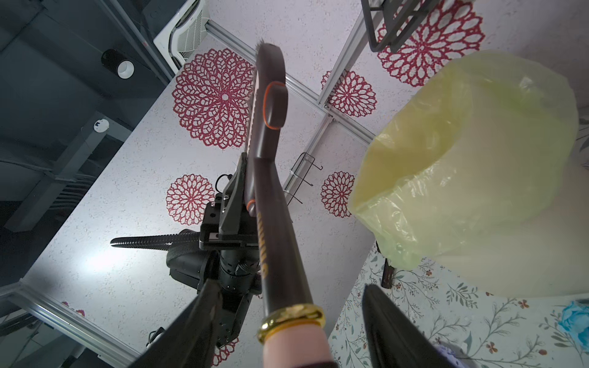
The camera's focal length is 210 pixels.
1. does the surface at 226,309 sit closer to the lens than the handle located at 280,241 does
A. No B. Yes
A.
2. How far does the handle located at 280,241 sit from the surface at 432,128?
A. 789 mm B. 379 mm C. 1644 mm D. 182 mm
B.
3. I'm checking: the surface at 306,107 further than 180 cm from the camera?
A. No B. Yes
A.
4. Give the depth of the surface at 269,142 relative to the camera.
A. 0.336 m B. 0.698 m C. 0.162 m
C.
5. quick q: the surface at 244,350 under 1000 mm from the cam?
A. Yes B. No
A.
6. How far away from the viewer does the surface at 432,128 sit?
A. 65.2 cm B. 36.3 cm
B.
